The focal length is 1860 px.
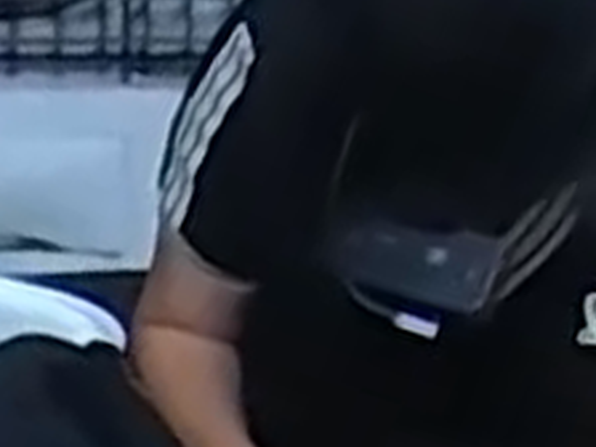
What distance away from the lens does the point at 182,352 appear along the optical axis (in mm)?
1305

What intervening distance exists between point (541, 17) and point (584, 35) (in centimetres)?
2.7

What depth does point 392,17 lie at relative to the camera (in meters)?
1.08

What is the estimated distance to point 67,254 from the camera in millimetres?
1978

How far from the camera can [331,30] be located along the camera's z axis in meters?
1.15

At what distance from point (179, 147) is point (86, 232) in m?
0.72

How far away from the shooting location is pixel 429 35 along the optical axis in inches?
42.25

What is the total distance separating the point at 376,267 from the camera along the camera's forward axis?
0.99 metres

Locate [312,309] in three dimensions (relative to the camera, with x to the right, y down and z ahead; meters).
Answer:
(0.010, 0.057, 1.235)

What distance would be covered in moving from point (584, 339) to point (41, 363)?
32.8 cm

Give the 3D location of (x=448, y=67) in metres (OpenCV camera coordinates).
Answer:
(0.088, -0.091, 1.087)

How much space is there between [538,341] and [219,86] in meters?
0.26

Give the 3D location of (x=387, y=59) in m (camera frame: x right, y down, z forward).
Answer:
(0.053, -0.098, 1.111)

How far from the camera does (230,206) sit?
126.2 cm

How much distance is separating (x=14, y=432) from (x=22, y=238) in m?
1.05

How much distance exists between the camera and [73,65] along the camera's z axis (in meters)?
1.95

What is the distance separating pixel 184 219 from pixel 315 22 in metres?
0.20

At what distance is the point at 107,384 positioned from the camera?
1.00 meters
